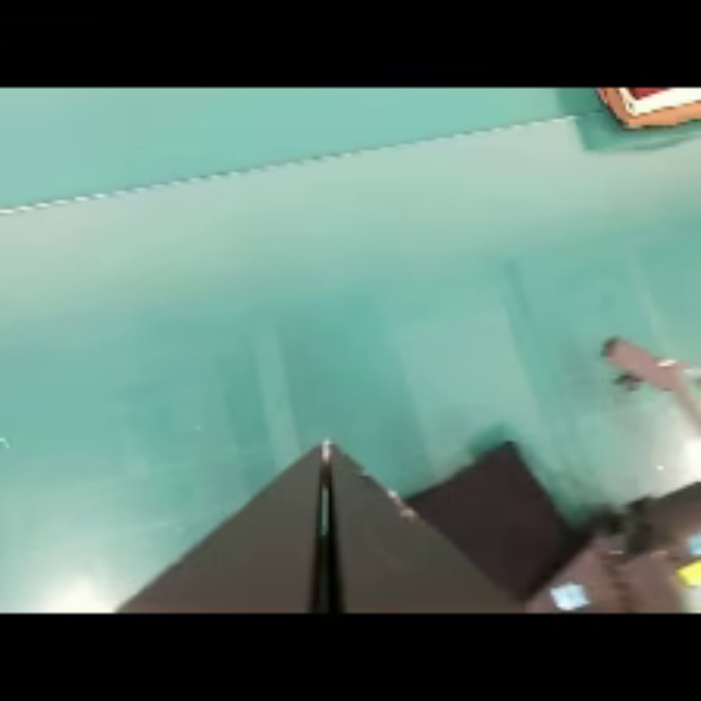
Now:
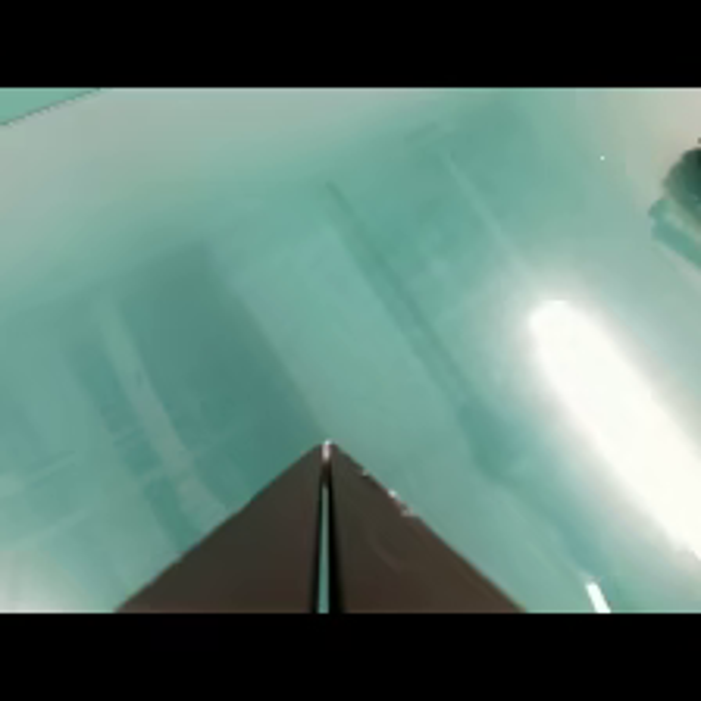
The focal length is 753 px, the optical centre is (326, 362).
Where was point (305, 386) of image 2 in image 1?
[553, 464]
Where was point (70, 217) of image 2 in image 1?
[363, 257]
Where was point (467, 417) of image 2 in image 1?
out of view
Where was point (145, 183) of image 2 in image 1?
[434, 239]
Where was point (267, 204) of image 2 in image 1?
[543, 282]
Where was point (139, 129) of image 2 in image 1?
[436, 189]
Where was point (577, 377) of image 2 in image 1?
out of view
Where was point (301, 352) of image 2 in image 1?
[555, 430]
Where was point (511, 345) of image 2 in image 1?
out of view
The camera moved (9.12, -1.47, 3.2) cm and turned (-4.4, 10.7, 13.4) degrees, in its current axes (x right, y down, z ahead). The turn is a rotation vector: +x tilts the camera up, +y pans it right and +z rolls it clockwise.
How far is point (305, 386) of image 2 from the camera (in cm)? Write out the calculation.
Same point in image 1: (553, 464)
Lens distortion: small
Without the rotation = (553, 464) rotated by (4.4, -10.7, -13.4) degrees = (416, 366)
Shift in x = 416 - 305 = 111 px
Pixels from centre = 416 - 326 = 90 px
Depth = (focal length * move right - pixels from centre * move ahead) / shift = (753 * 9.12 - 90 * 3.2) / 111 = (6867.36 - 288) / 111 = 6579.36 / 111 = 59.3 cm
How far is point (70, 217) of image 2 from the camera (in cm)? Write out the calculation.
Same point in image 1: (363, 257)
Lens distortion: small
Without the rotation = (363, 257) rotated by (4.4, -10.7, -13.4) degrees = (189, 207)
Shift in x = 189 - 70 = 119 px
Pixels from centre = 189 - 326 = -137 px
Depth = (focal length * move right - pixels from centre * move ahead) / shift = (753 * 9.12 - (-137) * 3.2) / 119 = (6867.36 - (-438.4)) / 119 = 7305.76 / 119 = 61.4 cm
